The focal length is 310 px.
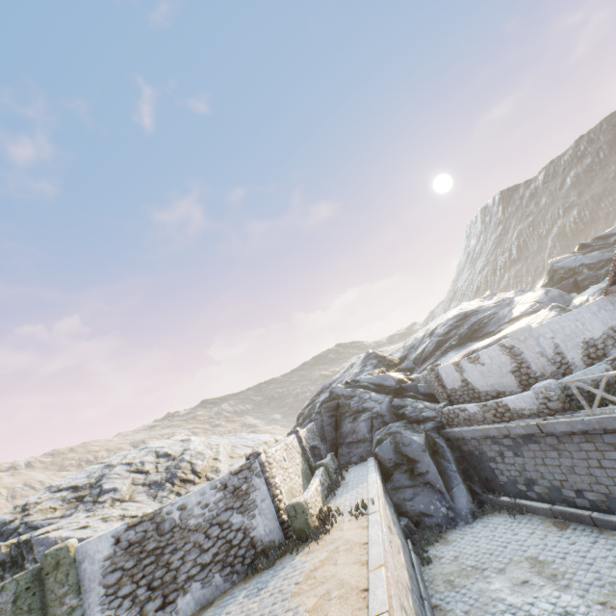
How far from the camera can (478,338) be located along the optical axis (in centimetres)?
2516

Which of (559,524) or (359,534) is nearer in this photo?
(359,534)

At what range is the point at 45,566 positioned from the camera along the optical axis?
8141mm

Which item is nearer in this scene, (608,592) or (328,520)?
(608,592)

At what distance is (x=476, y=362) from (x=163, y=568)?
47.2ft

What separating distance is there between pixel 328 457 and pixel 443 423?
687cm

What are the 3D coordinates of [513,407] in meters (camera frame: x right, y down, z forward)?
(8.28, 4.01, 12.41)

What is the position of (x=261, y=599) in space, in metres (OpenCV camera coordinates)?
(-1.19, 7.44, 7.87)

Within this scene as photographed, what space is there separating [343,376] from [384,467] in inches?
502

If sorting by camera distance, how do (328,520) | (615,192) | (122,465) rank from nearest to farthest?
1. (328,520)
2. (122,465)
3. (615,192)

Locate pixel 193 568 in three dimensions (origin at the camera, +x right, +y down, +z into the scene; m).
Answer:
(-3.44, 7.86, 9.30)

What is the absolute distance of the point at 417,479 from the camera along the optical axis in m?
15.3

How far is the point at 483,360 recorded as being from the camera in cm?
1423

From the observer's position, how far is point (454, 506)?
14.0 metres

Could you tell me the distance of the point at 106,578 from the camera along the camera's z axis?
8539 mm

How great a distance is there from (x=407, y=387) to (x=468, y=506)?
712 cm

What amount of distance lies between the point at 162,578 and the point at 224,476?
2979mm

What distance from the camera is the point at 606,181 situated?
258 feet

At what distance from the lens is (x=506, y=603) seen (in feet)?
28.7

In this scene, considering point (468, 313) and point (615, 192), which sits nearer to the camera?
point (468, 313)

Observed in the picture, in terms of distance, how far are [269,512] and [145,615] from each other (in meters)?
4.08

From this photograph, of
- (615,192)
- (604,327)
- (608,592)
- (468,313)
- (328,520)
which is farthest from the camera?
(615,192)

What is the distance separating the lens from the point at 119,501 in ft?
48.0
